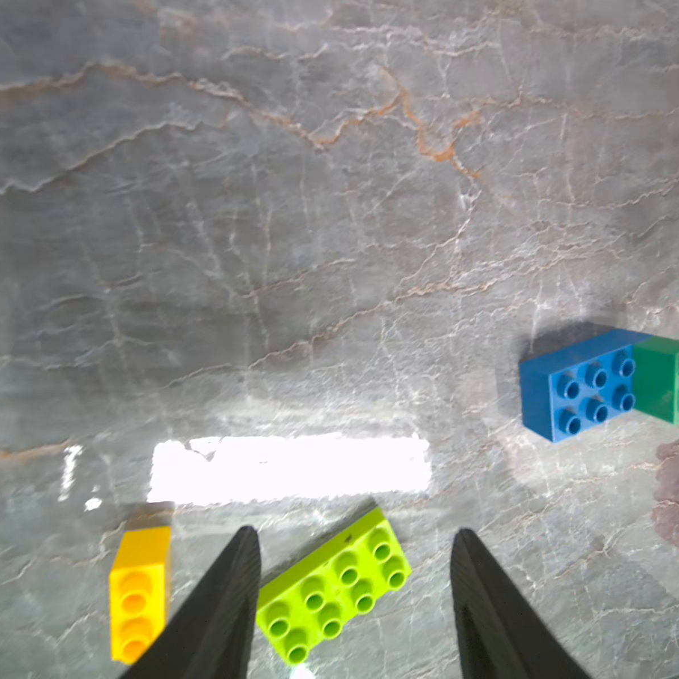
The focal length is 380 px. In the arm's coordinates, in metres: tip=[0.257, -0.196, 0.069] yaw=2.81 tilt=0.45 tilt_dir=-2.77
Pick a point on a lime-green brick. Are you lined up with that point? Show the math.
Lime-green brick: at (333, 587)
Going straight down, the gripper lands at: (297, 444)
Error right in the image ~ 0.011 m
Error up in the image ~ -0.057 m
Image right, in the arm's axes = (cos(yaw), sin(yaw)) = (cos(2.81), sin(2.81)) = (-0.946, 0.326)
Image up, in the arm's axes = (-sin(yaw), cos(yaw)) = (-0.326, -0.946)
Move = error right * image right + error up * image up = 0.011 * (-0.946, 0.326) + (-0.057) * (-0.326, -0.946) = (0.008, 0.058) m
Goal = tip + move = (0.257, -0.196) + (0.008, 0.058) = (0.265, -0.138) m
Distance to move = sqrt(0.008**2 + 0.058**2) = 0.059 m
Lined up (within 0.02 m)? 0.059 >= 0.02, so no
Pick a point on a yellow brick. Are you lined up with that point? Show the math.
Yellow brick: at (137, 587)
Going straight down, the gripper lands at: (297, 444)
Error right in the image ~ -0.056 m
Error up in the image ~ -0.027 m
Image right, in the arm's axes = (cos(yaw), sin(yaw)) = (cos(2.81), sin(2.81)) = (-0.946, 0.326)
Image up, in the arm's axes = (-sin(yaw), cos(yaw)) = (-0.326, -0.946)
Move = error right * image right + error up * image up = -0.056 * (-0.946, 0.326) + (-0.027) * (-0.326, -0.946) = (0.062, 0.007) m
Goal = tip + move = (0.257, -0.196) + (0.062, 0.007) = (0.319, -0.189) m
Distance to move = sqrt(0.062**2 + 0.007**2) = 0.062 m
Lined up (within 0.02 m)? 0.062 >= 0.02, so no
